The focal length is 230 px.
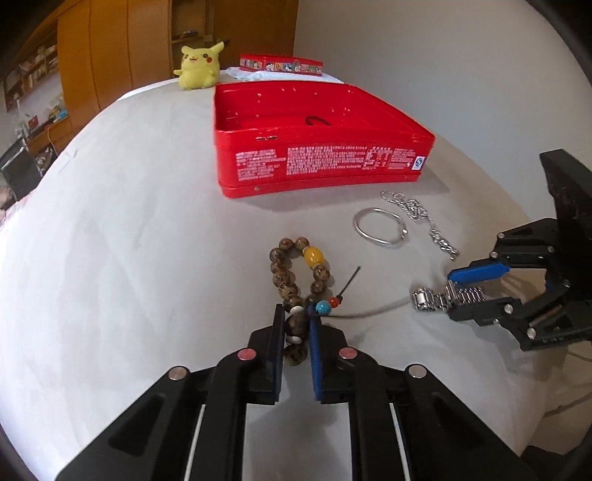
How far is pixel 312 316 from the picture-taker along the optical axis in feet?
0.346

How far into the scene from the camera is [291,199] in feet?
0.676

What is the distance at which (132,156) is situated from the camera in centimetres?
24.4

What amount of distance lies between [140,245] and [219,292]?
0.086 metres

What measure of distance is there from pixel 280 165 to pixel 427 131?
7.72 inches

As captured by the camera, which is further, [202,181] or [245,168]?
[202,181]

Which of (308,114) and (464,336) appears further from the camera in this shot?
(308,114)

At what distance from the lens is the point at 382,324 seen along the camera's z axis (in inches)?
5.45

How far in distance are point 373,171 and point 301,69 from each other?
2.165 feet

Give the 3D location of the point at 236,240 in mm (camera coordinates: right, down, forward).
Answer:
(-46, -9, 171)

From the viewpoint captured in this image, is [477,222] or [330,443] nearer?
[330,443]

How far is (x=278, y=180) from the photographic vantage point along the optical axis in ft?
0.661

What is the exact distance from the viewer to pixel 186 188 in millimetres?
204

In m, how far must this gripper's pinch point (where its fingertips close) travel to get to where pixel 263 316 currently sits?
0.021

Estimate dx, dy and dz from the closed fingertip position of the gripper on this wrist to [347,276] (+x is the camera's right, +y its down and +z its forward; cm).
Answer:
(3.8, -1.7, 2.9)

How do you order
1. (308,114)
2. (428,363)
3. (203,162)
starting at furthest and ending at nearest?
(308,114)
(203,162)
(428,363)

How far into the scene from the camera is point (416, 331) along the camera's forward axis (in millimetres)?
136

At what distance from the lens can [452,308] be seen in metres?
0.141

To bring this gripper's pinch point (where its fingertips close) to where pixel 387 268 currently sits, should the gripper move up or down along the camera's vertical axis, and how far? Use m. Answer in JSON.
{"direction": "up", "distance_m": 0.022}

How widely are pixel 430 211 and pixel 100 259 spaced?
0.337 metres

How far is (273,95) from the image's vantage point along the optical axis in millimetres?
318

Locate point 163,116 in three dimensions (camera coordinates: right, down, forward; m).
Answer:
(-0.269, -0.275, 0.343)

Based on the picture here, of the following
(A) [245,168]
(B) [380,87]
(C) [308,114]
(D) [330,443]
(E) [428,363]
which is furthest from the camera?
(B) [380,87]

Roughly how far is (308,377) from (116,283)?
0.153 metres

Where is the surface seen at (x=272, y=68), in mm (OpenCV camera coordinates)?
(-75, -590, 551)

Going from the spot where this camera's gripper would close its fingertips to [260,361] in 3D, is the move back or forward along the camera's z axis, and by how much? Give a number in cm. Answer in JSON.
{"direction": "back", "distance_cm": 5.4}

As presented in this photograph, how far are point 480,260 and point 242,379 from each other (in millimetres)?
201
